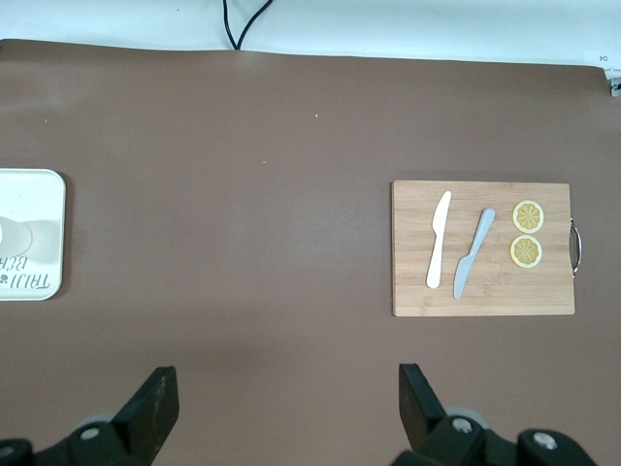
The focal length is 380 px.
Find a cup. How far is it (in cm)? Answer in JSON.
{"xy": [16, 237], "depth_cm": 62.5}
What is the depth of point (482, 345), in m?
0.665
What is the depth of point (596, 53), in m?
0.721
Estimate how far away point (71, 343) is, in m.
0.621
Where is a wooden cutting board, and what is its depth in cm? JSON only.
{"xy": [501, 288], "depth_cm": 66.4}
